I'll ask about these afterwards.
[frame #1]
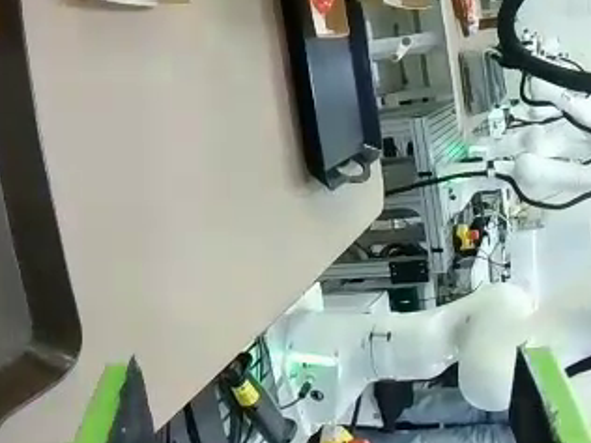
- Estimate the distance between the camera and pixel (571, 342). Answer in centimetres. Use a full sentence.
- From the lens, pixel (571, 342) is about 90 cm away.
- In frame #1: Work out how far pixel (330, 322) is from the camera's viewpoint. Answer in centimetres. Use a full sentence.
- The distance between the lens and pixel (330, 322) is 112 cm.
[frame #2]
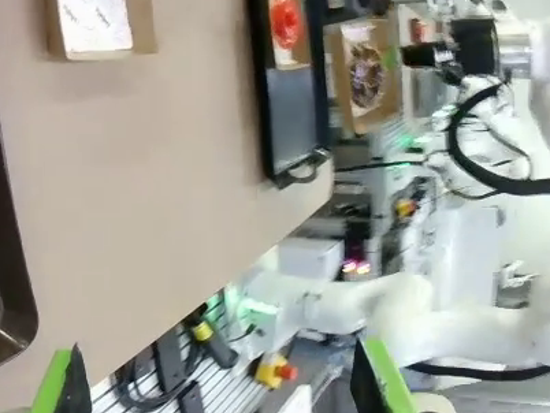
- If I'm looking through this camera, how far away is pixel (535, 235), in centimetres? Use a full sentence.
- Pixel (535, 235) lies at roughly 372 cm from the camera.
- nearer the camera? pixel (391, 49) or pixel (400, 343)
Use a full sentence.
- Comparing pixel (391, 49) with pixel (400, 343), the nearer to the camera is pixel (391, 49).
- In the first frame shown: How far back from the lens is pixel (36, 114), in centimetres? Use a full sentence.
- Looking through the camera, pixel (36, 114) is about 40 cm away.
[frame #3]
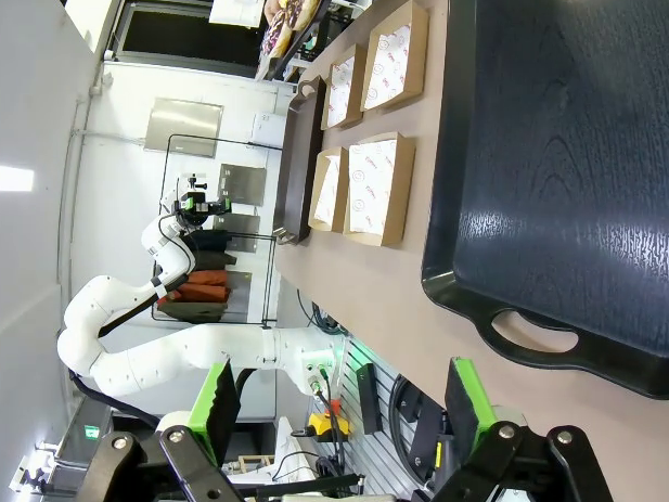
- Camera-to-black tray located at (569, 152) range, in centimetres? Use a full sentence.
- From where the picture was taken, the black tray located at (569, 152) is about 25 cm away.
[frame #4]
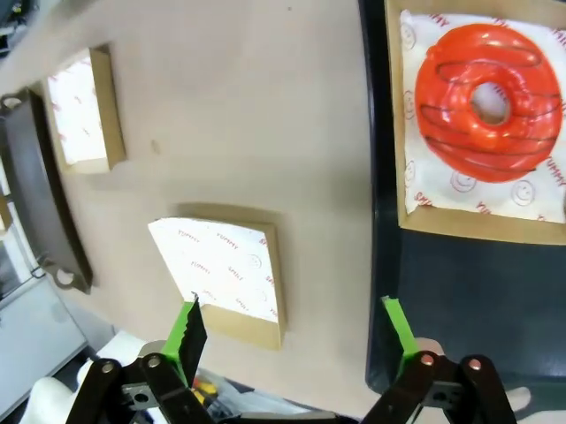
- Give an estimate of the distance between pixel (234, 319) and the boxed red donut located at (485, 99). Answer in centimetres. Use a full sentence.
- The distance separating pixel (234, 319) and the boxed red donut located at (485, 99) is roughly 33 cm.
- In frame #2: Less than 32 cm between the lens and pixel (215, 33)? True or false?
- false
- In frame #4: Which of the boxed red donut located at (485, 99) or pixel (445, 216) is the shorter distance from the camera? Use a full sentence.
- Between the boxed red donut located at (485, 99) and pixel (445, 216), the one closer to the camera is the boxed red donut located at (485, 99).
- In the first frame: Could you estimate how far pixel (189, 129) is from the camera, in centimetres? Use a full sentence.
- From the look of it, pixel (189, 129) is 61 cm from the camera.
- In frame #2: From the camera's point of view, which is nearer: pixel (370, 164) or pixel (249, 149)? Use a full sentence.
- Of the two, pixel (370, 164) and pixel (249, 149), the one nearest the camera is pixel (249, 149).
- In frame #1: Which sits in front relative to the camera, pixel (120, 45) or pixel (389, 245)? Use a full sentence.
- Between pixel (120, 45) and pixel (389, 245), the one closer to the camera is pixel (120, 45).
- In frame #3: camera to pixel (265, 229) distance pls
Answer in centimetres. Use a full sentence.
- The distance between the camera and pixel (265, 229) comes out to 422 cm.
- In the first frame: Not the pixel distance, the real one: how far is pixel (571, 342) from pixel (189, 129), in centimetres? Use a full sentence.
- The straight-line distance between pixel (571, 342) and pixel (189, 129) is 62 cm.
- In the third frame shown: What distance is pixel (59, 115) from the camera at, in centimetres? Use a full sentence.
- Pixel (59, 115) is at a depth of 265 cm.
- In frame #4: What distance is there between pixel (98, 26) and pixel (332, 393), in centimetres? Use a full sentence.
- As the crow flies, pixel (98, 26) to pixel (332, 393) is 53 cm.
